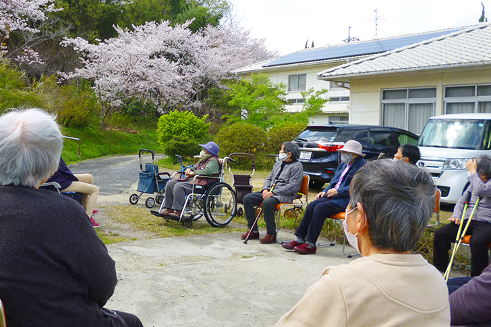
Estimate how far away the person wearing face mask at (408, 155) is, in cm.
577.7
